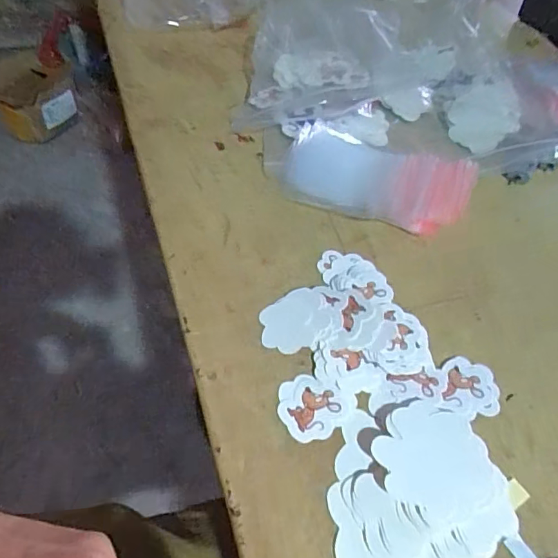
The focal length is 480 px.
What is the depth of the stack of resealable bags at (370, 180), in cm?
41.1
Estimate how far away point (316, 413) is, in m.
0.283
